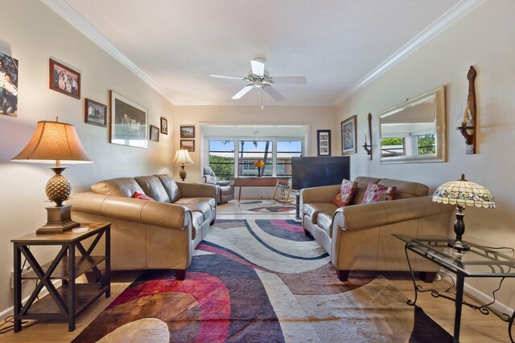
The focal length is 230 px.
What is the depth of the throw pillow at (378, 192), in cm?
240.2
